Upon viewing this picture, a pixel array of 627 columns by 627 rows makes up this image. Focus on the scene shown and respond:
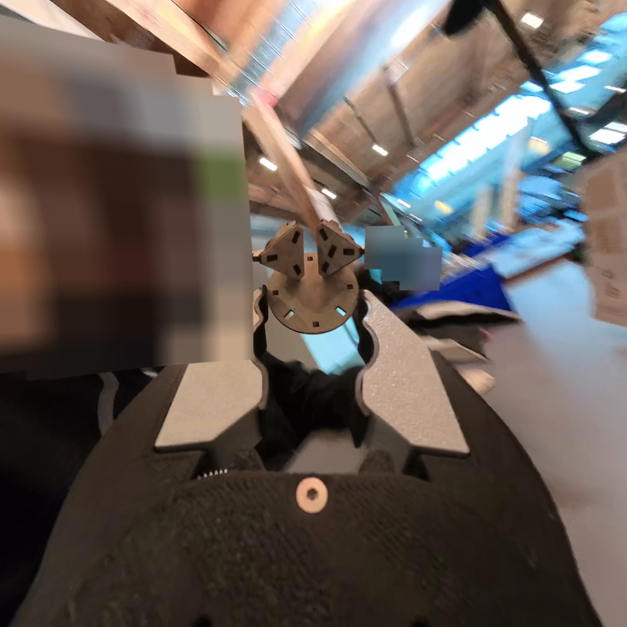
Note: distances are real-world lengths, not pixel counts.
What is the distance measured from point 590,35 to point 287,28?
5.46 metres

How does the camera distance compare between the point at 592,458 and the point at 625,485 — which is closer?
the point at 625,485

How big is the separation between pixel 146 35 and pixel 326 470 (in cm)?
296.9

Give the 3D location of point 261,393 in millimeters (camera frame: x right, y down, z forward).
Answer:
(-15, 23, 75)

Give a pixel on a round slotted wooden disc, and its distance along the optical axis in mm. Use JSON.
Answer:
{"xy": [310, 305], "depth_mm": 146}

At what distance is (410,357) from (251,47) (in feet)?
9.08

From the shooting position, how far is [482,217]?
7.620ft

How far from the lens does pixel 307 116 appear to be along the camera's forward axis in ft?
8.55

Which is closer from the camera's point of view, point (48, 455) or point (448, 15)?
point (48, 455)

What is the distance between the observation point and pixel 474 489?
0.05m

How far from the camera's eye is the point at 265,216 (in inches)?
192.10

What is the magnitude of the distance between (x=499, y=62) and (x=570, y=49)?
0.97 metres

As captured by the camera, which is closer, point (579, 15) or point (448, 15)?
point (448, 15)

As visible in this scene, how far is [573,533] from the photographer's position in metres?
0.14

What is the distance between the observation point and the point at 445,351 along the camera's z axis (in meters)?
0.22

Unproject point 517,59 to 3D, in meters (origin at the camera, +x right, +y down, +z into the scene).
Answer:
(3.535, -4.414, 4.567)

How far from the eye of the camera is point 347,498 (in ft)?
0.16

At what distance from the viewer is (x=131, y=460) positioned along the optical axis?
5.9 centimetres
